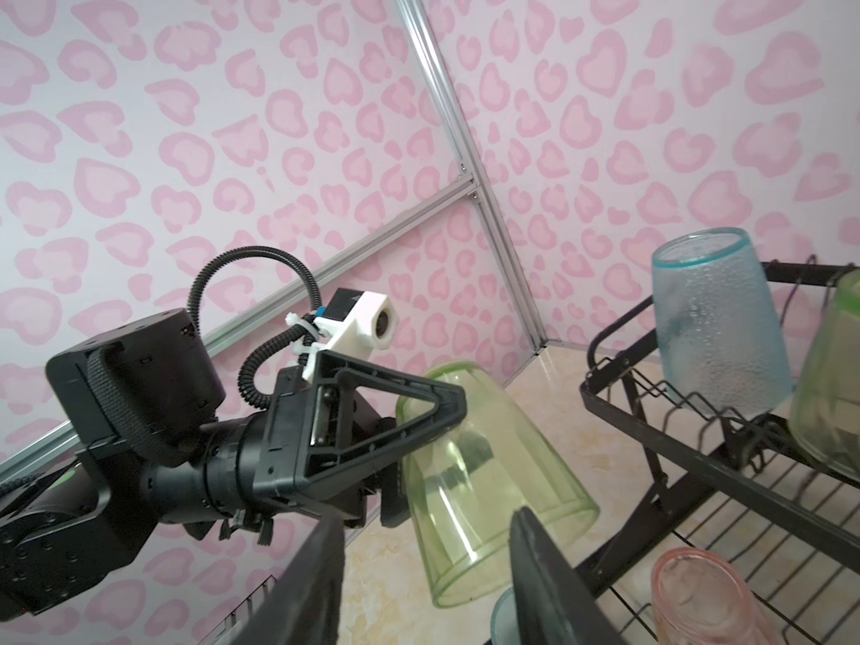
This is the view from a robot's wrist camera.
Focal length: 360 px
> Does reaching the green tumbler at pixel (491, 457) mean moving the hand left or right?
Right.
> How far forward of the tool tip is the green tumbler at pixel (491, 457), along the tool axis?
5.8cm.
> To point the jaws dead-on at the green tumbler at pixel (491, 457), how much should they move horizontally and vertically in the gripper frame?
3.2cm right, then 3.5cm down.
